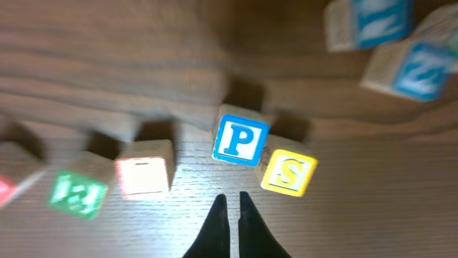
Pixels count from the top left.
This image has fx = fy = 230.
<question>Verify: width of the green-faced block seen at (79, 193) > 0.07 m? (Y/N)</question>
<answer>N</answer>
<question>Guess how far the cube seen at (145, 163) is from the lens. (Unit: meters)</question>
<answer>0.145 m or so.</answer>
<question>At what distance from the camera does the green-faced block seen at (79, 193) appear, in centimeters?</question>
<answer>14.7 cm, roughly.</answer>
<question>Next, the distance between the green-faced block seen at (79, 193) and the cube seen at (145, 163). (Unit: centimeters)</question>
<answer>4.8 cm</answer>
